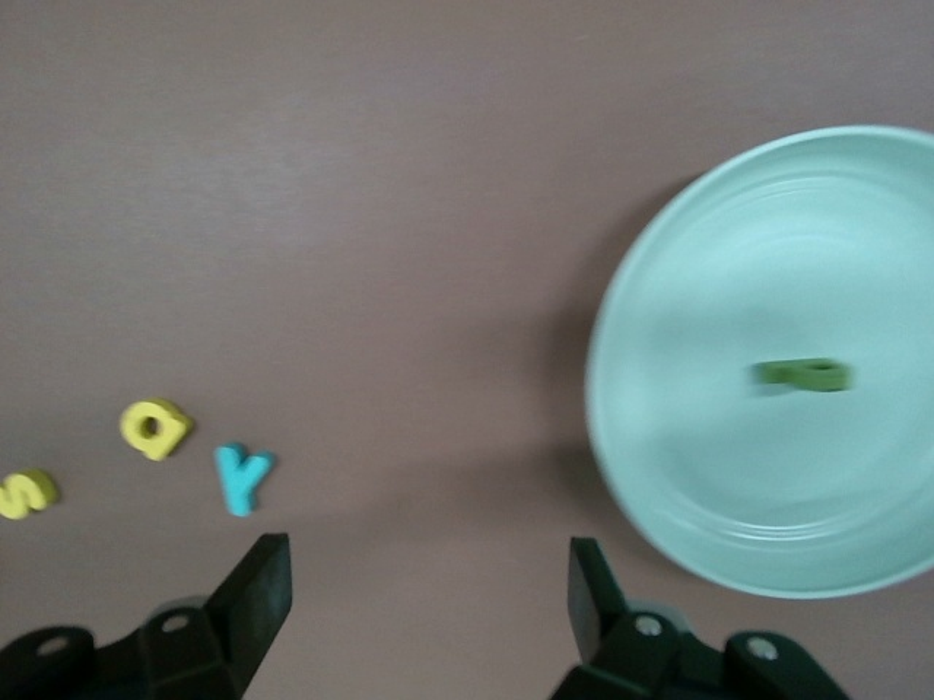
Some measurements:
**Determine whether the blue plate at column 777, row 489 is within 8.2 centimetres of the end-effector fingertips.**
No

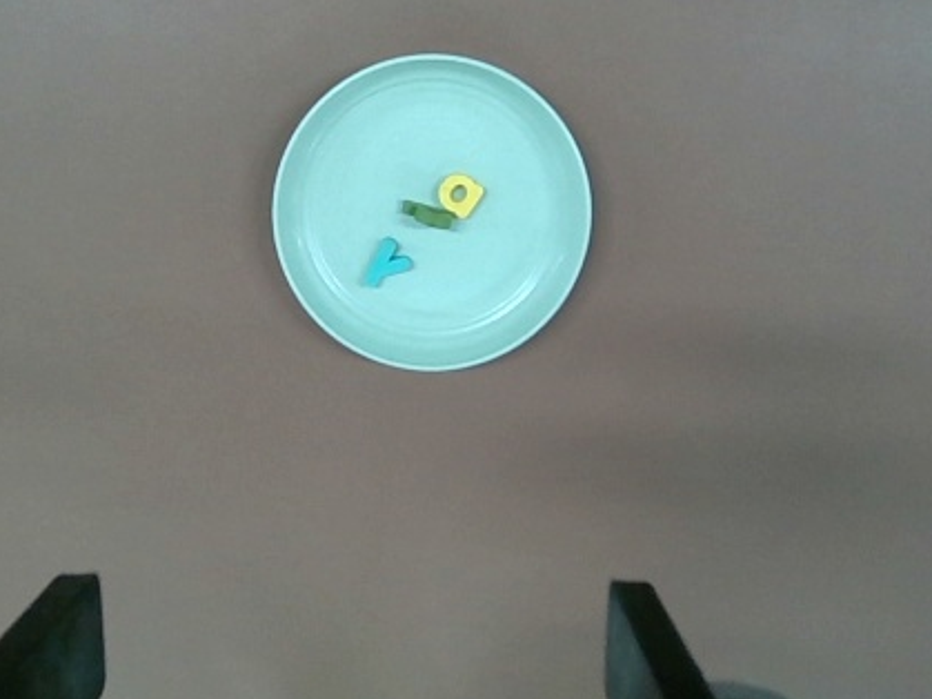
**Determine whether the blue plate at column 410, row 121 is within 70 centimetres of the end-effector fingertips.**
Yes

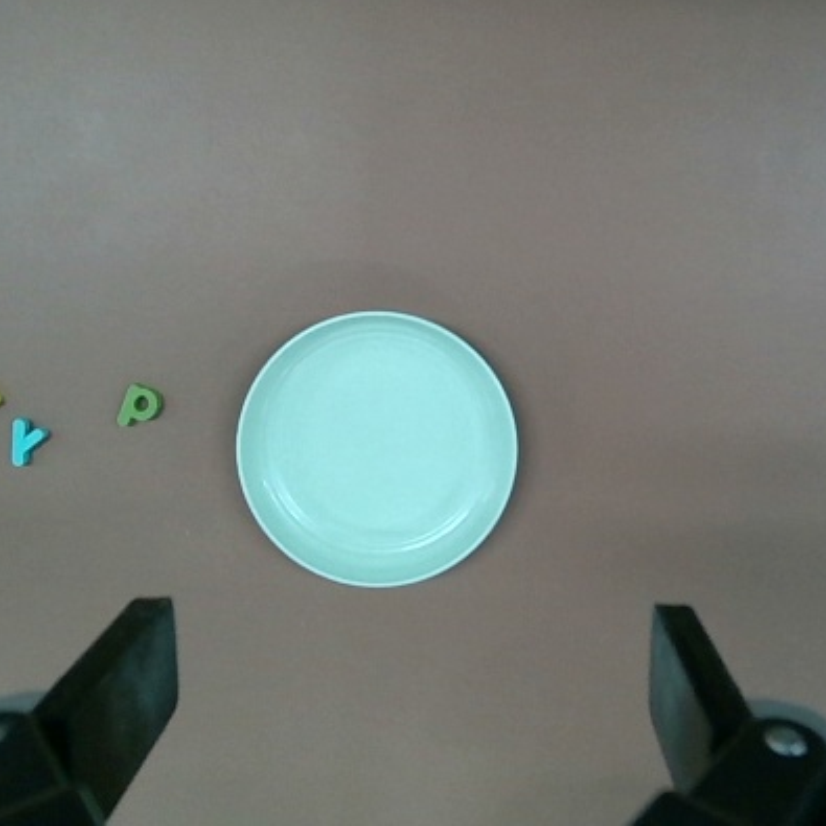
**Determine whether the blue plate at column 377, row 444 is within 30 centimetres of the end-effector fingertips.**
No

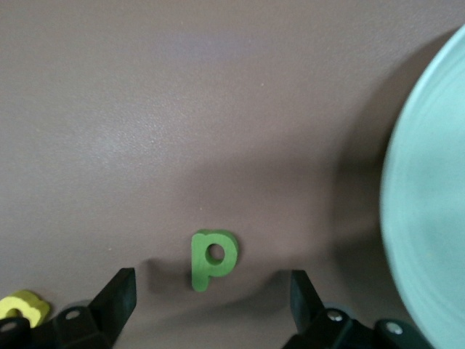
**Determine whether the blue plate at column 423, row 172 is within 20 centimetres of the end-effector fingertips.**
Yes

